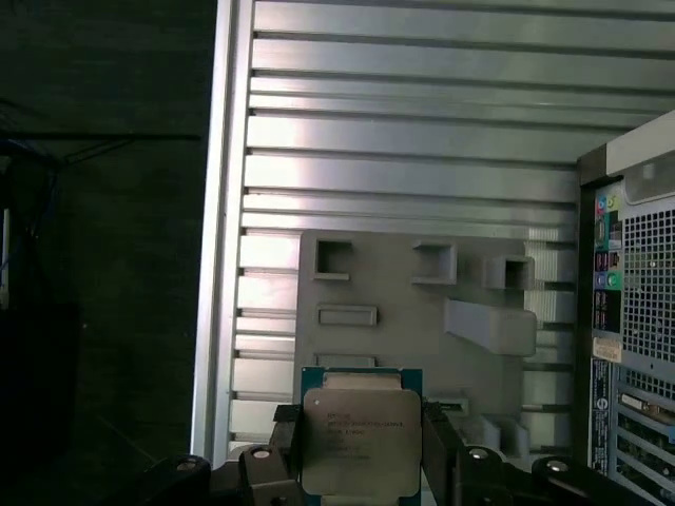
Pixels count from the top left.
The depth of the grey tray @ (x=401, y=302) is forty centimetres.
Depth comparison of the cpu @ (x=362, y=438) and point (x=498, y=332): the farther is point (x=498, y=332).
From where the picture was taken, the slatted table @ (x=423, y=158) is about forty-two centimetres away.
Straight-line distance, the slatted table @ (x=423, y=158) to the cpu @ (x=362, y=438): thirty-two centimetres.
Of point (x=537, y=158) and point (x=167, y=334), nearest the camera position is point (x=537, y=158).
